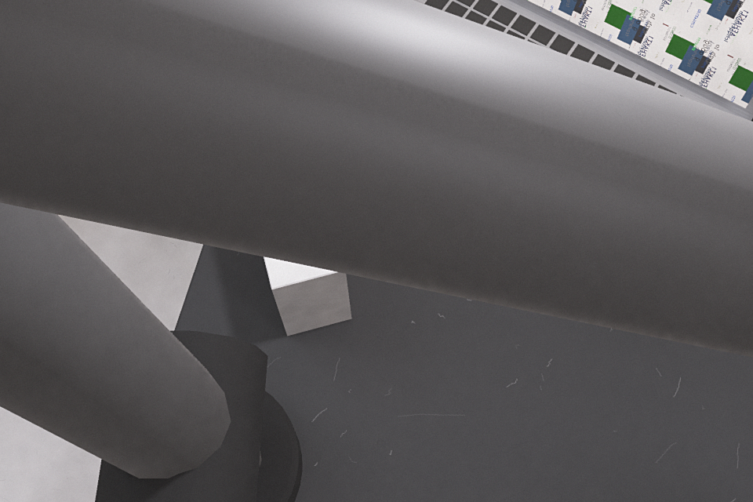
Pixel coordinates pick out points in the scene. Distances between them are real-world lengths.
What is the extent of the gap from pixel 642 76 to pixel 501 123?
59.1 centimetres

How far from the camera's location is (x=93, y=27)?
0.165 metres

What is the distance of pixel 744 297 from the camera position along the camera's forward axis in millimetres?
243

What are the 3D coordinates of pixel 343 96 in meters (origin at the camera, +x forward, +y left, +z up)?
(0.186, 0.007, 0.032)

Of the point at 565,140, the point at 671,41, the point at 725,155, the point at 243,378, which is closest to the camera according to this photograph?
the point at 565,140

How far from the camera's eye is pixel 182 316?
68.2 cm

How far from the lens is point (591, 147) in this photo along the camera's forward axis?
21.2 cm

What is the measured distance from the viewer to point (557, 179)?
0.209 metres

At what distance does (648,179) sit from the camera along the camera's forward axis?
22.0 centimetres

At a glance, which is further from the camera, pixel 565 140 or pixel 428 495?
pixel 428 495

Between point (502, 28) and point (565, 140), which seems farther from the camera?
point (502, 28)

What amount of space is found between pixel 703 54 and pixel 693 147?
0.533m

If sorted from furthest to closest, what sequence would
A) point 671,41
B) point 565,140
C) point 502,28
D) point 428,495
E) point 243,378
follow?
point 502,28 > point 671,41 > point 428,495 > point 243,378 > point 565,140

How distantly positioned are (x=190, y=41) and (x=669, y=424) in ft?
1.817

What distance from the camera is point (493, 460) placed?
0.633 metres

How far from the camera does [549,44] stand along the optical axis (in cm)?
76.4

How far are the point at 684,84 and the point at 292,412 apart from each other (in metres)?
0.416

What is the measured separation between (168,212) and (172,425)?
0.856ft

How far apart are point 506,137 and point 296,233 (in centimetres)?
5.2

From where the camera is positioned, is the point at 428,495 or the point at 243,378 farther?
the point at 428,495

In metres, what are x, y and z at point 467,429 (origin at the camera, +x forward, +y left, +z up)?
(0.642, -0.065, -0.128)

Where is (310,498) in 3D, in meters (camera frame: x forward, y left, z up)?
(0.624, 0.046, -0.172)

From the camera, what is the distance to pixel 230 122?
0.178 meters
